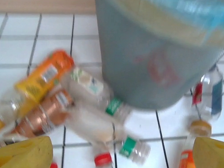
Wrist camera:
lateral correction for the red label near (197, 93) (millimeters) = right: 168
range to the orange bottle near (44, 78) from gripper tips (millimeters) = 313
